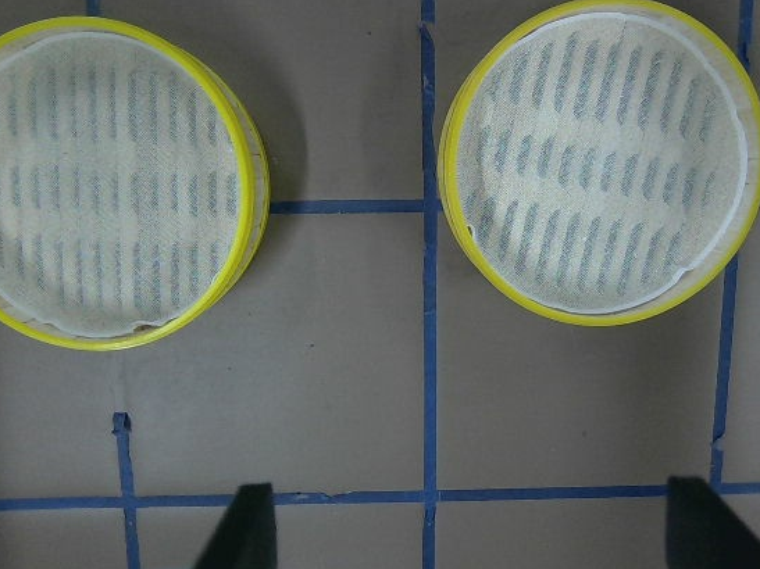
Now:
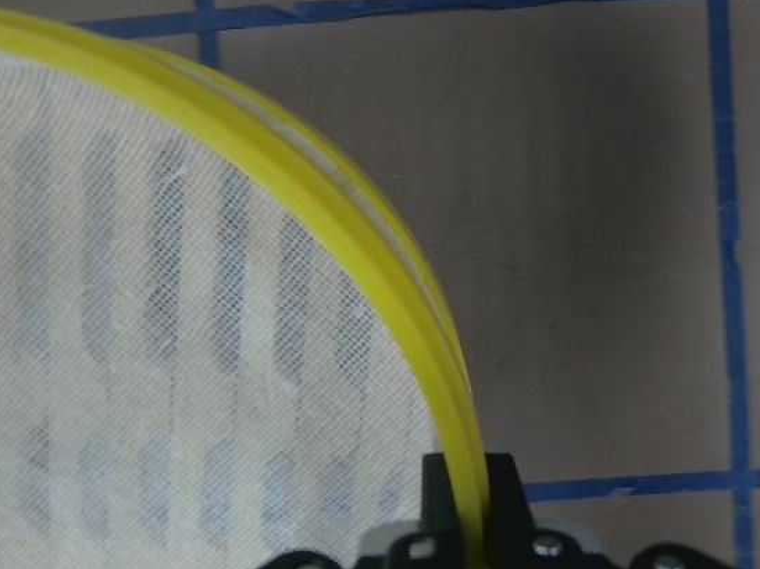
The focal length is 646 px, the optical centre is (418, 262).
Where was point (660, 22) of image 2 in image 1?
out of view
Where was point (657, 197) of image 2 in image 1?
[703, 11]
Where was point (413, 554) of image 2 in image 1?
on the gripper
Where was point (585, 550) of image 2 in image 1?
on the gripper
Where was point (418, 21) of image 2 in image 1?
out of view
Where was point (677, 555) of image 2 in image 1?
on the gripper
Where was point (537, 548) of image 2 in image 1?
on the gripper
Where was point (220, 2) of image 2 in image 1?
out of view
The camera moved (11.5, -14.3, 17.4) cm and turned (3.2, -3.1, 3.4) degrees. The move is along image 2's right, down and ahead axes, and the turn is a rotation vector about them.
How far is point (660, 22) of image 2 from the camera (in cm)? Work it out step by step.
Same point in image 1: out of view, so can't triangulate
Depth ≈ 29.9 cm
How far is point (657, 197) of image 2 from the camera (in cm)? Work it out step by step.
Same point in image 1: (703, 11)
Lens distortion: small
Corrected for the turn = (703, 11) rotated by (-3.2, 3.1, -3.4) degrees = (725, 29)
Disparity in y = 29 − 197 = -168 px
Pixels from centre = 29 − 262 = -233 px
Depth = (focal length × move down − pixels from centre × move ahead) ÷ disparity = (646 × (-14.3) − (-233) × 17.4) ÷ (-168) = (-9237.8 − (-4054.2)) ÷ (-168) = -5183.6 ÷ (-168) = 30.9 cm
